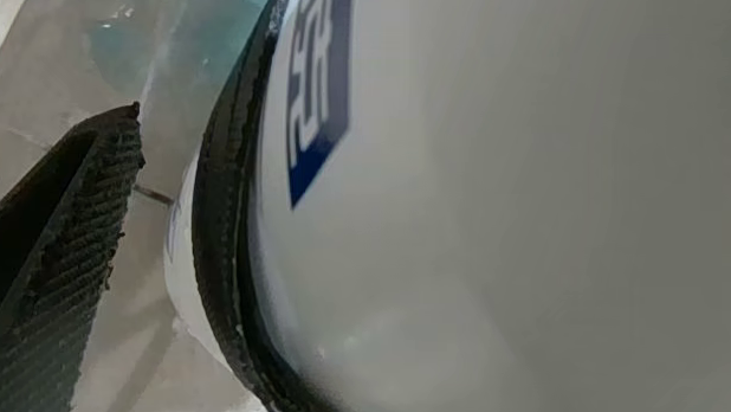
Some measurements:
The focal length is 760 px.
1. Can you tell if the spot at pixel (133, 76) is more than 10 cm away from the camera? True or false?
True.
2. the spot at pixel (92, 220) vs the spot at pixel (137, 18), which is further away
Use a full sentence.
Measured from the camera, the farther of the spot at pixel (92, 220) and the spot at pixel (137, 18) is the spot at pixel (137, 18).
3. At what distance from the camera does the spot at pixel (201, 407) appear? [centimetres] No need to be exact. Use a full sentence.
The camera sees the spot at pixel (201, 407) at a depth of 25 cm.
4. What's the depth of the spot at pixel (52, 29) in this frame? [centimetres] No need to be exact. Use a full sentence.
Measured from the camera, the spot at pixel (52, 29) is 25 cm away.
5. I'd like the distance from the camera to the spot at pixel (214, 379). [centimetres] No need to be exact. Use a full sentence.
The spot at pixel (214, 379) appears at a camera distance of 25 cm.
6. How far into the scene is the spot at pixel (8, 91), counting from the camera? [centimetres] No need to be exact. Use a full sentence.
From the viewpoint of this photo, the spot at pixel (8, 91) is 24 cm away.
